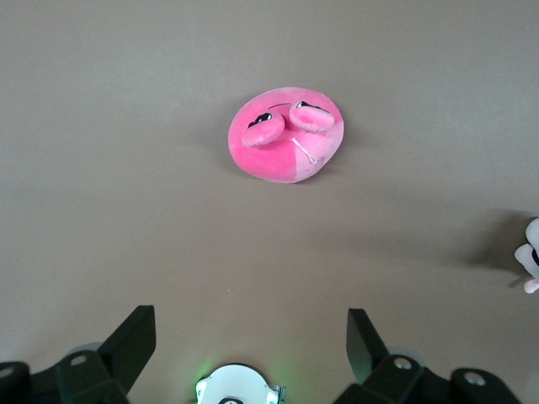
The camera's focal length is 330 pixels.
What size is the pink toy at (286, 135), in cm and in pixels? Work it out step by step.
Physical size ≈ 18.2 cm
Edge pixels: (228, 135), (342, 135)
Apparent size = 342 - 228 = 114 px
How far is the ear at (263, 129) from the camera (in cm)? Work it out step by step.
Physical size ≈ 6.0 cm
Edge pixels: (242, 140), (283, 119)
Apparent size = sqrt((283 - 242)^2 + (140 - 119)^2) = 46 px
Distance from the camera = focal length * physical size / apparent size = 330 * 6.0 / 46 = 43.0 cm
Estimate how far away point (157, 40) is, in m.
0.58
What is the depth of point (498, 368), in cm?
66.0
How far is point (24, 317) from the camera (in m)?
0.72
